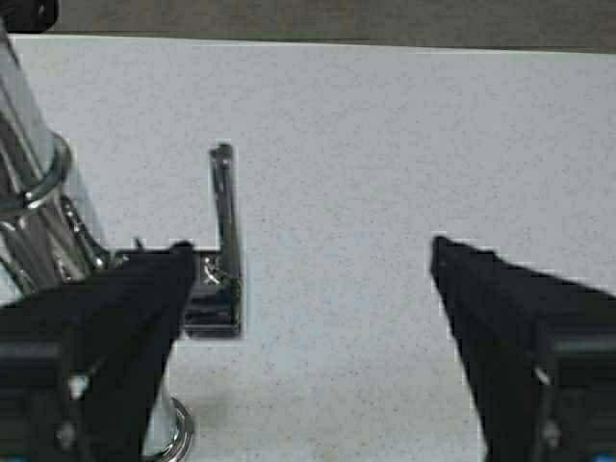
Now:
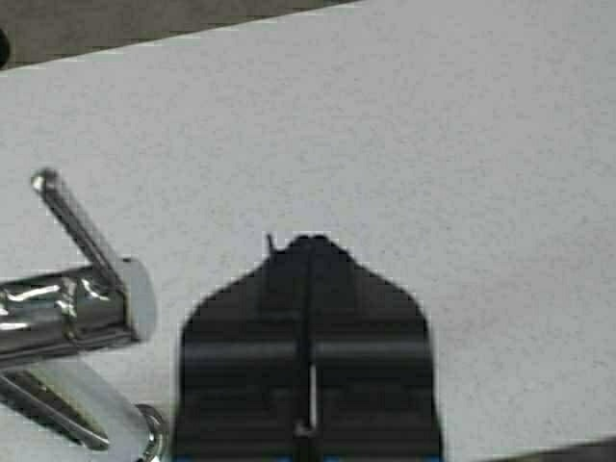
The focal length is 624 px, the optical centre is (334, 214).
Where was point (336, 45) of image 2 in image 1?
[407, 82]
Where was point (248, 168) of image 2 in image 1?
[306, 183]
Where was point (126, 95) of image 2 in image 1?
[194, 86]
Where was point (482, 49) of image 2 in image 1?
[548, 116]
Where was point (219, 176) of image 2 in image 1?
[277, 185]
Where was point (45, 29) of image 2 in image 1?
[86, 3]
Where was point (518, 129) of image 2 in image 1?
[575, 200]
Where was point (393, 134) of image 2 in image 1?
[453, 179]
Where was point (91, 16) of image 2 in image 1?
[134, 1]
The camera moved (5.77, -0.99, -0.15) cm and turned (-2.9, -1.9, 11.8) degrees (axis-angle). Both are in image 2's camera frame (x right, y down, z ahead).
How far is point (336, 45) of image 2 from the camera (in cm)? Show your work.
In image 1: (407, 82)
Lens distortion: small
With the camera's turn undone = (407, 82) rotated by (2.9, 1.9, -11.8) degrees = (397, 34)
Disparity in x = 397 - 336 = 61 px
Pixels from centre = 397 - 334 = 63 px
Depth = (focal length * move right - pixels from centre * move ahead) / disparity = (624 * 5.77 - 63 * (-0.15)) / 61 = (3600.48 - (-9.45)) / 61 = 3609.93 / 61 = 59.2 cm
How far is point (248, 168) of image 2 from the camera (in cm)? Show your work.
In image 1: (306, 183)
Lens distortion: small
With the camera's turn undone = (306, 183) rotated by (2.9, 1.9, -11.8) degrees = (317, 156)
Disparity in x = 317 - 248 = 69 px
Pixels from centre = 317 - 334 = -17 px
Depth = (focal length * move right - pixels from centre * move ahead) / disparity = (624 * 5.77 - (-17) * (-0.15)) / 69 = (3600.48 - 2.55) / 69 = 3597.93 / 69 = 52.1 cm
